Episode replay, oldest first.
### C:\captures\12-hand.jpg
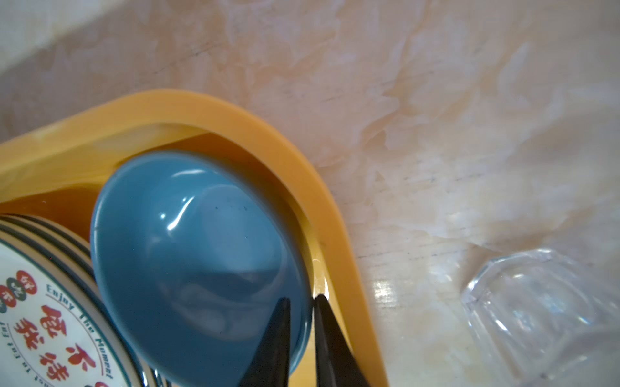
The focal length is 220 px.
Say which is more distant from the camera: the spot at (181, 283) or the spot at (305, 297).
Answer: the spot at (181, 283)
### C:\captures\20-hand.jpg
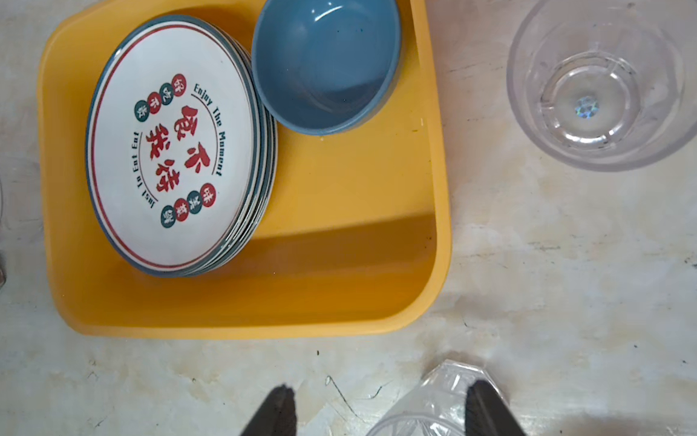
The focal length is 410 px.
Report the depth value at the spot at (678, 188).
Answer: 22.4cm
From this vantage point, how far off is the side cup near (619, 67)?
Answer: 23.2cm
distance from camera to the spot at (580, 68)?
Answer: 24.1cm
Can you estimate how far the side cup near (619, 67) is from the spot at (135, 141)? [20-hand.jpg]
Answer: 39.2cm
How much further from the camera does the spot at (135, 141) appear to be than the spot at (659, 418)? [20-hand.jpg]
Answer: 14.4cm
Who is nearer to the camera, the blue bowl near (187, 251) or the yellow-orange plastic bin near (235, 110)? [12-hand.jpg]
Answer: the yellow-orange plastic bin
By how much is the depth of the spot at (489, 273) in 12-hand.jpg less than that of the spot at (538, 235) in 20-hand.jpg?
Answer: 14.1cm
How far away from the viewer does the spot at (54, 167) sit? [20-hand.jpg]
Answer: 37.5cm
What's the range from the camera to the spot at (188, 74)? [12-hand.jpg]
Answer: 12.8cm
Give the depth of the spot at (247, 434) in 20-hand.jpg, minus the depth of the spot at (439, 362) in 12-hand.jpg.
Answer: -5.6cm
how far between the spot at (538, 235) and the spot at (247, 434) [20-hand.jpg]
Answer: 23.1cm
